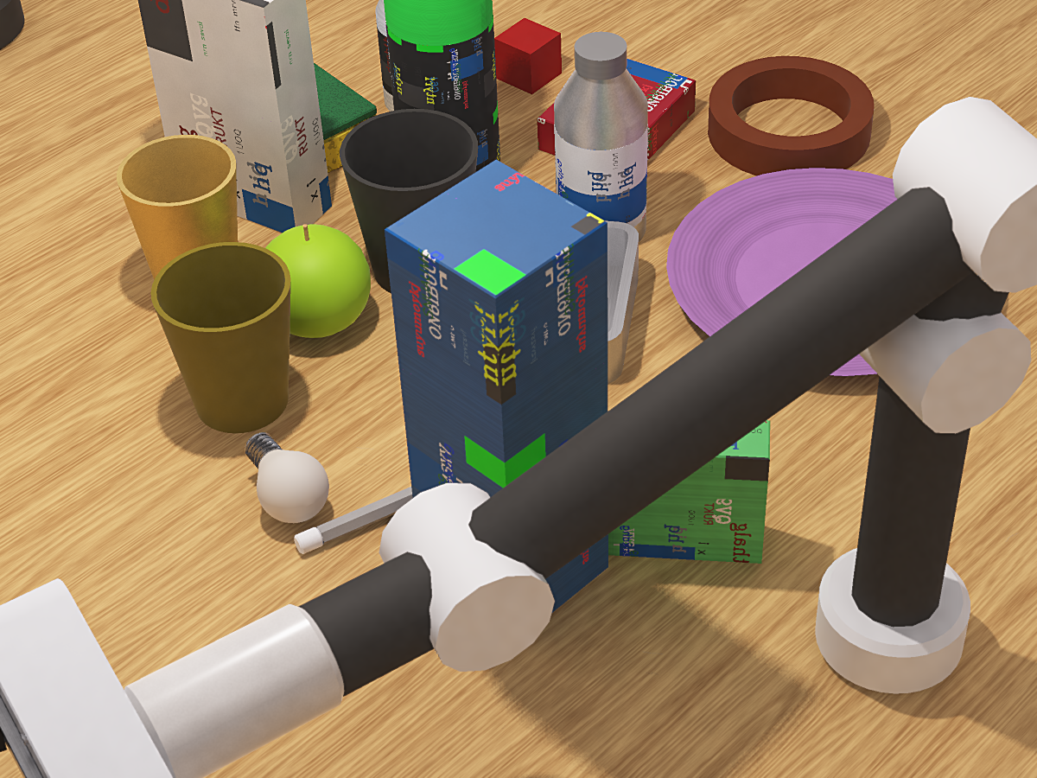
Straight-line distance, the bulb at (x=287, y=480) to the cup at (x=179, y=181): 240 mm.
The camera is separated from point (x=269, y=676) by 744 mm.
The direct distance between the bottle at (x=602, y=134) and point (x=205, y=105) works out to 243 mm.
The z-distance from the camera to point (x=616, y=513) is 773 mm.
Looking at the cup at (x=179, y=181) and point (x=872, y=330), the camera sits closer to point (x=872, y=330).
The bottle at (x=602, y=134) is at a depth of 1091 mm.
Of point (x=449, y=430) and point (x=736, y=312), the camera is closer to point (x=449, y=430).
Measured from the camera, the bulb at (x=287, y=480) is 974 mm away.
